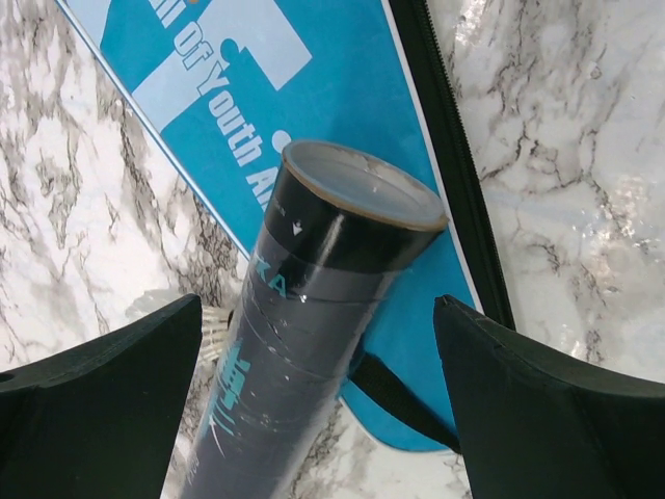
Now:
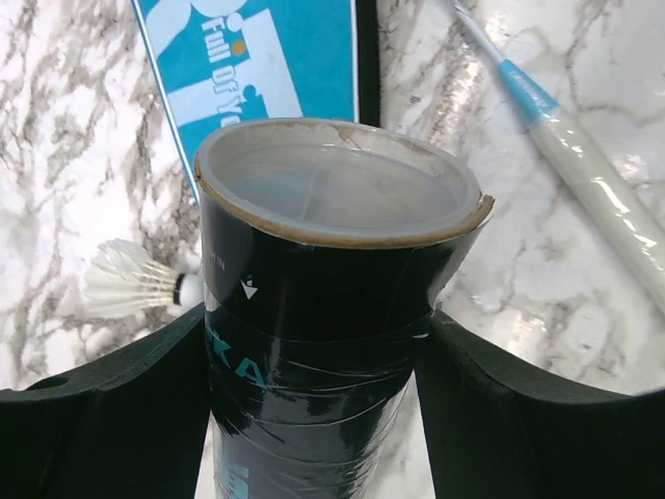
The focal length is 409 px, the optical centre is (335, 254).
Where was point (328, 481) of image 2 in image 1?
moved
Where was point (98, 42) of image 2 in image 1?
[35, 55]
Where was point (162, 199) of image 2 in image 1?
[180, 225]
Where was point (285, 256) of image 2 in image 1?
moved
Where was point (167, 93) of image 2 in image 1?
[131, 93]
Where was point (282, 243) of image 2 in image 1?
moved
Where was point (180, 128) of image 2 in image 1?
[162, 133]
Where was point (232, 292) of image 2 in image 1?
on the gripper
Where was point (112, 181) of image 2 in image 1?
[120, 221]
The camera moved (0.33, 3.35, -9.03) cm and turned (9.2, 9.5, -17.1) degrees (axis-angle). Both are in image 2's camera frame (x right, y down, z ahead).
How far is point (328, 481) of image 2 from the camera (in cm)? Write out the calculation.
In image 1: it moved, so can't triangulate
Depth ≈ 11.4 cm
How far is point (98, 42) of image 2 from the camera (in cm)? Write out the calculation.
In image 1: (35, 55)
Lens distortion: small
Corrected for the turn = (35, 55) rotated by (-9.2, -9.5, 17.1) degrees = (19, 20)
Disparity in x = 19 - 98 = -79 px
Pixels from centre = 19 - 335 = -316 px
Depth = (focal length × move right - pixels from centre × move ahead) / disparity = (409 × 0.33 - (-316) × (-9.03)) / (-79) = (134.97 - 2853.48) / (-79) = -2718.51 / (-79) = 34.4 cm
